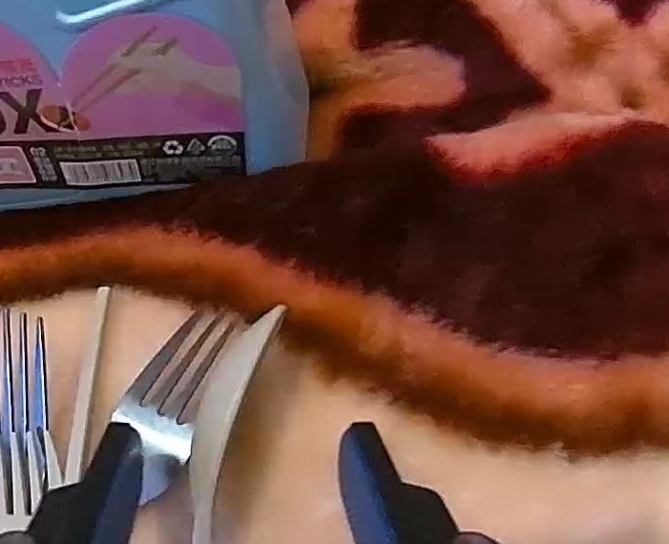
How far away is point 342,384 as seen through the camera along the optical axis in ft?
0.463

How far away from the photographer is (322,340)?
5.80 inches

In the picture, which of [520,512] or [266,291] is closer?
[520,512]

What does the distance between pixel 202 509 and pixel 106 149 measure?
0.364ft

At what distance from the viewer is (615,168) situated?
0.155 metres

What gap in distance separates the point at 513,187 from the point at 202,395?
0.100 meters

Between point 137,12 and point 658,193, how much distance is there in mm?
148

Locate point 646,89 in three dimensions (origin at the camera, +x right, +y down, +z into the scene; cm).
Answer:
(11.7, -6.6, 18.6)

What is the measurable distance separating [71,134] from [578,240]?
0.149 meters

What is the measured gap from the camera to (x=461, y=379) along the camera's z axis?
0.450 feet

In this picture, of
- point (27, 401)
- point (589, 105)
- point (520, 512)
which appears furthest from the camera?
point (589, 105)

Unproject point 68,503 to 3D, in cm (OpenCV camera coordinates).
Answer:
(-4.3, 3.9, 8.4)

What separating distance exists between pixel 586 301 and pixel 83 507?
12.4 centimetres

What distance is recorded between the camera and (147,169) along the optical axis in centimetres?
17.8

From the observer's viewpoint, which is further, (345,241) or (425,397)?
(345,241)

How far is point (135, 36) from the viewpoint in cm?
13.2

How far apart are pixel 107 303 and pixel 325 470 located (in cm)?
8.1

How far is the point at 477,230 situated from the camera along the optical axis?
155mm

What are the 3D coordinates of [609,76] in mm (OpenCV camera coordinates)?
(103, -70, 190)

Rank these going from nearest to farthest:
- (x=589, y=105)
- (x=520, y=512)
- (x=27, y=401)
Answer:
(x=520, y=512) < (x=27, y=401) < (x=589, y=105)

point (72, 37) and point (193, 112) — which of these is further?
point (193, 112)

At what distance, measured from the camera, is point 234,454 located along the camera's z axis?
0.446ft

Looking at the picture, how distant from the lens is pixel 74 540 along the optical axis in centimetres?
7.5
